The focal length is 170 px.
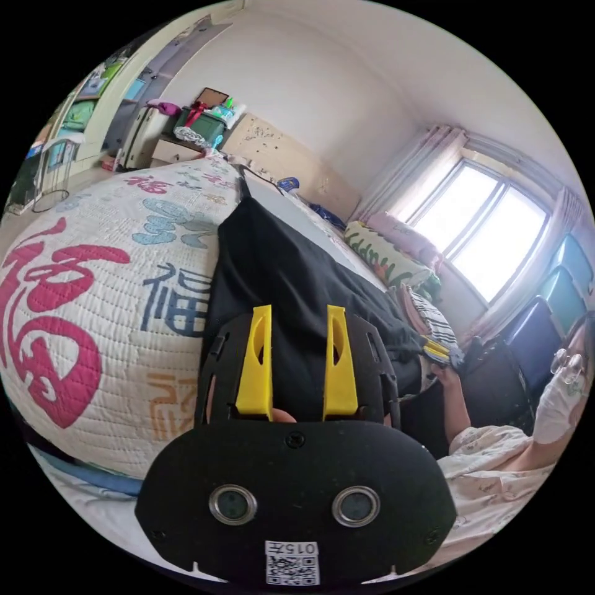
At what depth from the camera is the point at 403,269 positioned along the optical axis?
1249 mm

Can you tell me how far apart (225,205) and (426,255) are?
1.57 metres

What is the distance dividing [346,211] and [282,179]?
1331 millimetres

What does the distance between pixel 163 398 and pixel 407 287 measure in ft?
3.81

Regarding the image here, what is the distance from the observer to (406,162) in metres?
1.86

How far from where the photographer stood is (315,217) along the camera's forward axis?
5.624 feet

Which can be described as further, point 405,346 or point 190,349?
point 405,346

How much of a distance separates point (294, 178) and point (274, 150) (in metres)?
0.50

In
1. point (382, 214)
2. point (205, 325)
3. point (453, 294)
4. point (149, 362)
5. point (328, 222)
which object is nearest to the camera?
point (149, 362)

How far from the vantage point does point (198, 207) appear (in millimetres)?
351

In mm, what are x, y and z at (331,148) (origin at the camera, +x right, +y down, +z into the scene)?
(471, -2367, 2010)

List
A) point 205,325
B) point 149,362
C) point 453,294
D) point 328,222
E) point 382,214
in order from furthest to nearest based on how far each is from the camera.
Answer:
point 328,222 → point 382,214 → point 453,294 → point 205,325 → point 149,362

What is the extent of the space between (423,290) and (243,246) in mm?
1492

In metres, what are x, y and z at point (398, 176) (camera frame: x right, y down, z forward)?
(1.496, -1.922, 1.979)

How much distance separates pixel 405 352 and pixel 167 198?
0.71 metres

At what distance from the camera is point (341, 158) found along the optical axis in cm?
216.2

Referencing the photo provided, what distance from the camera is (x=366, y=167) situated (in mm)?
2314

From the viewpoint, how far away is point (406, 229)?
4.775 feet

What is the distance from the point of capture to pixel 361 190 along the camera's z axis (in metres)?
2.64

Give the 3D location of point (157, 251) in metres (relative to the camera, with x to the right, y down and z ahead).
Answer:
(-0.202, -0.073, 0.189)

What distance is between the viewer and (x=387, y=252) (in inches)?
55.16

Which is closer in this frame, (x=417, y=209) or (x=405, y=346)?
(x=405, y=346)
